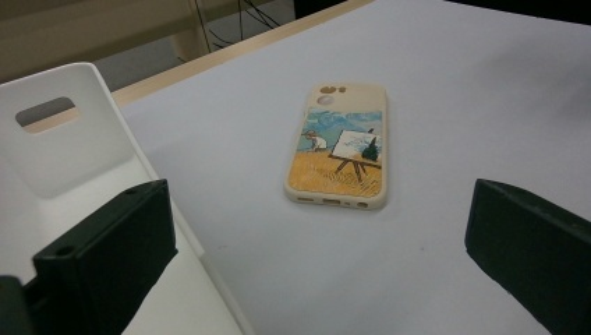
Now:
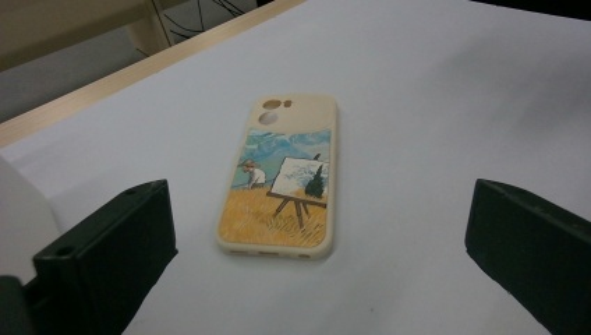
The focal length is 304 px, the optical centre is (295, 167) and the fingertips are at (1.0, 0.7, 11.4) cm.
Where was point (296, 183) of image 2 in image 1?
[353, 149]
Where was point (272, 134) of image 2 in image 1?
[330, 112]
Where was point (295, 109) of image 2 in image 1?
[349, 94]
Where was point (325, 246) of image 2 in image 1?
[381, 197]
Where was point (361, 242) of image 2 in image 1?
[412, 198]
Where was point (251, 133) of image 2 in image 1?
[311, 111]
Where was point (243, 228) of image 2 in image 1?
[309, 180]
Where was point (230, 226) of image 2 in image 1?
[298, 179]
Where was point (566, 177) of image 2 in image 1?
out of view
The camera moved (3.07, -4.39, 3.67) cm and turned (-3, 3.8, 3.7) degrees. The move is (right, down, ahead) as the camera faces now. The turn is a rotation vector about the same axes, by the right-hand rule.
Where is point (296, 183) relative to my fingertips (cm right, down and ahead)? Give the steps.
Same point in image 1: (353, 149)
Lens distortion: small
With the camera's turn undone = (353, 149) rotated by (3, -3.8, -3.7) degrees = (331, 130)
Shift in y = 130 − 183 = -53 px
Pixels from centre = 130 − 167 = -37 px
Depth = (focal length × move down − pixels from centre × move ahead) ÷ shift = (304 × (-4.39) − (-37) × 3.67) ÷ (-53) = (-1334.56 − (-135.79)) ÷ (-53) = -1198.77 ÷ (-53) = 22.6 cm
Right of the camera = (x − centre x) × depth ÷ focal length = (296 − 295) × 22.6 ÷ 304 = 0.1 cm
Down from the camera = (y − centre y) × depth ÷ focal length = (183 − 167) × 22.6 ÷ 304 = 1.2 cm
Offset = (right, down, depth) − fingertips = (0.1, 1.2, 22.6) − (1.0, 0.7, 11.4) = (-0.9, 0.5, 11.2) cm
Between the fingers? no
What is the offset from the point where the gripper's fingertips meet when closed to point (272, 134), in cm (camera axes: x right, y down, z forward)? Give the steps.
Same point in image 1: (330, 112)
Lens distortion: small
With the camera's turn undone = (330, 112) rotated by (3, -3.8, -3.7) degrees = (306, 94)
Shift in y = 94 − 134 = -40 px
Pixels from centre = 94 − 167 = -73 px
Depth = (focal length × move down − pixels from centre × move ahead) ÷ shift = (304 × (-4.39) − (-73) × 3.67) ÷ (-40) = (-1334.56 − (-267.91)) ÷ (-40) = -1066.65 ÷ (-40) = 26.7 cm
Right of the camera = (x − centre x) × depth ÷ focal length = (272 − 295) × 26.7 ÷ 304 = -2.0 cm
Down from the camera = (y − centre y) × depth ÷ focal length = (134 − 167) × 26.7 ÷ 304 = -2.9 cm
Offset = (right, down, depth) − fingertips = (-2.0, -2.9, 26.7) − (1.0, 0.7, 11.4) = (-3.0, -3.6, 15.3) cm
Between the fingers? no
